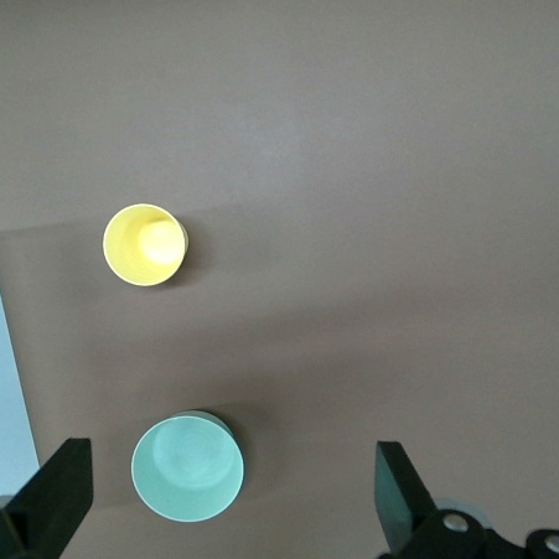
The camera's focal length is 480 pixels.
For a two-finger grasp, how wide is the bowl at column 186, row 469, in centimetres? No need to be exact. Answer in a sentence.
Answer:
The breadth of the bowl at column 186, row 469 is about 12 cm.
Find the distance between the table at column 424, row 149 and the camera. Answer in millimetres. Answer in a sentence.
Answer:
The distance from the camera to the table at column 424, row 149 is 512 mm.
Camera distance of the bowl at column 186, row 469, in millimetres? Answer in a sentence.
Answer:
The camera is separated from the bowl at column 186, row 469 by 551 mm.
